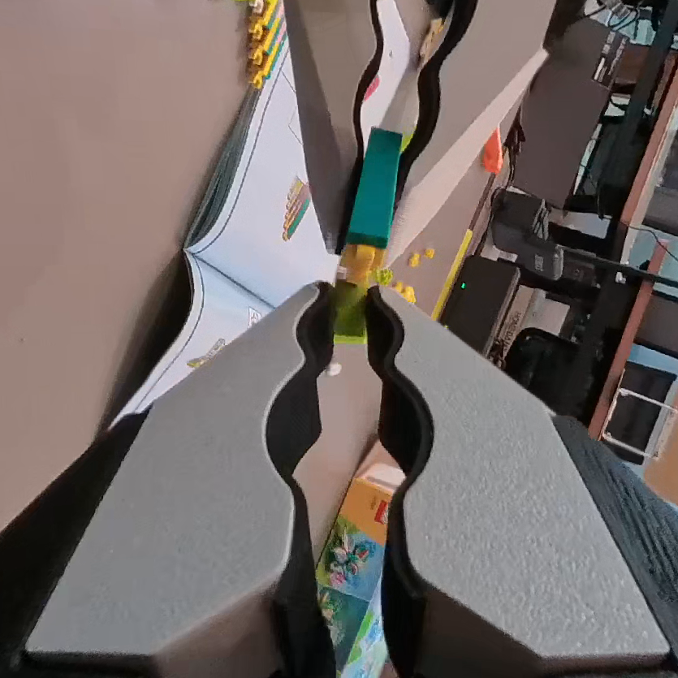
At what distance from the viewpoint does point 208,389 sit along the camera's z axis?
101 mm

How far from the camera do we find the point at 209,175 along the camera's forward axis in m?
0.297

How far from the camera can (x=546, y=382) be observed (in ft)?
8.825

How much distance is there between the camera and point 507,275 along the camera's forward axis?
69.6 centimetres

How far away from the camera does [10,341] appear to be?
231 millimetres

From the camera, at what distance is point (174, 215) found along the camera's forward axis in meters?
0.284

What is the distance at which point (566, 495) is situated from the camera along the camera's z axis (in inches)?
3.19
